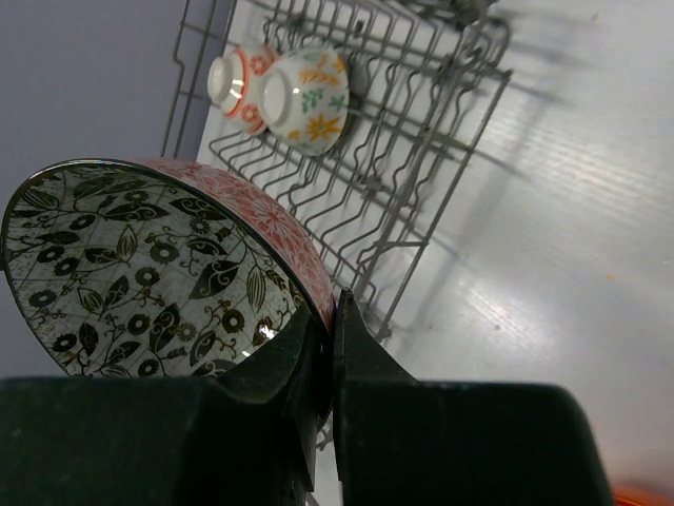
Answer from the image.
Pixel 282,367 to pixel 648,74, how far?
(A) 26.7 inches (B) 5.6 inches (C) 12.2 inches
C
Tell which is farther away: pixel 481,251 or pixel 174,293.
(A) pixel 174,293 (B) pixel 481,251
B
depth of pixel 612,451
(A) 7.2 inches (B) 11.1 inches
B
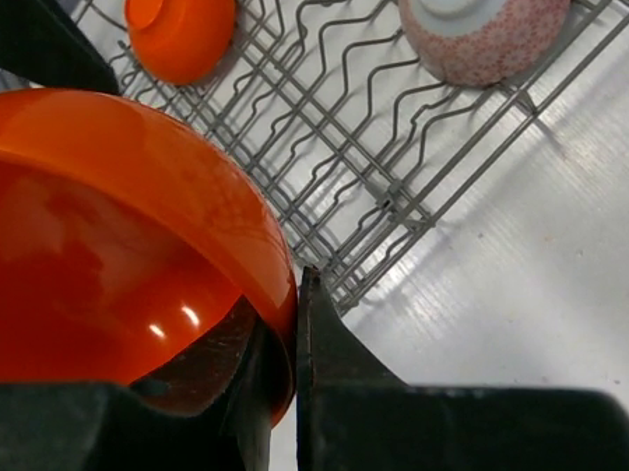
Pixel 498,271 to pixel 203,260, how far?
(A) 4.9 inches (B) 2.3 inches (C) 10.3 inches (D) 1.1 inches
C
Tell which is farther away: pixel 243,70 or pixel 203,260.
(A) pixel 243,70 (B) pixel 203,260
A
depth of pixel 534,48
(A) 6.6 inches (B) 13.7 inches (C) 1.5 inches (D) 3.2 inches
B
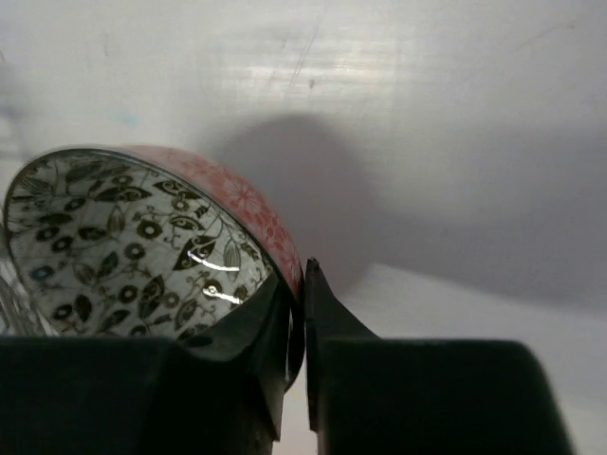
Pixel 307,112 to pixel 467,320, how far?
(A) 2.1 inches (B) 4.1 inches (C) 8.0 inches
B
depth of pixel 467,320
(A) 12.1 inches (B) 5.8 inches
B
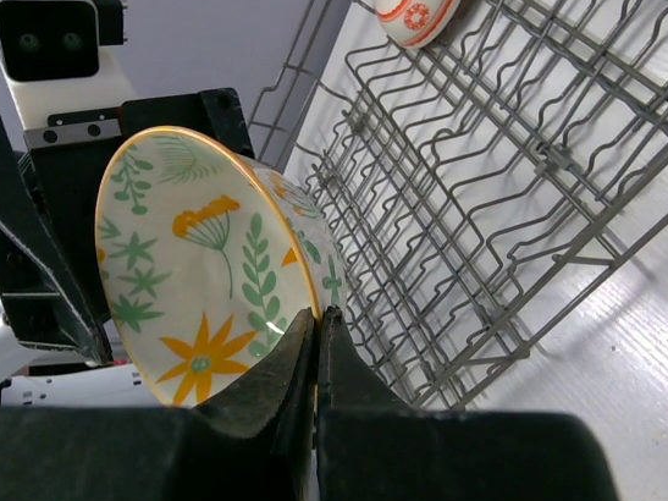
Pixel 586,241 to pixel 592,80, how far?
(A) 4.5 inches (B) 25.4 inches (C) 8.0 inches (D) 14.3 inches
A
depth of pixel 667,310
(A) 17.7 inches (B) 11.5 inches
B
